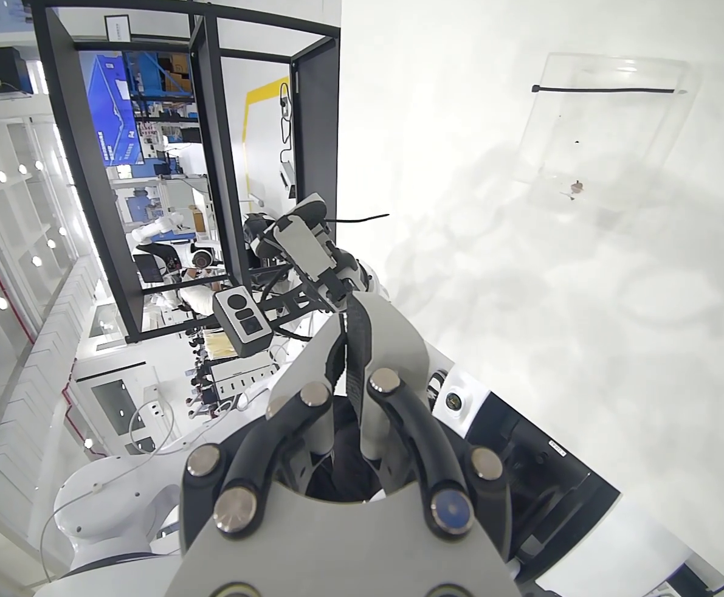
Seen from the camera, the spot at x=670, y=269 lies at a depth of 207mm.
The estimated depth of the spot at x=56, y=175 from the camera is 3814mm.
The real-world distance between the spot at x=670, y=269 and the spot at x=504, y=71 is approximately 226mm.
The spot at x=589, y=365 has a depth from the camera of 273mm.
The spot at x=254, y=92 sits 2482mm from the camera.
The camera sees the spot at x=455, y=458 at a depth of 68mm.
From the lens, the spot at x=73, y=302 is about 4037mm away.
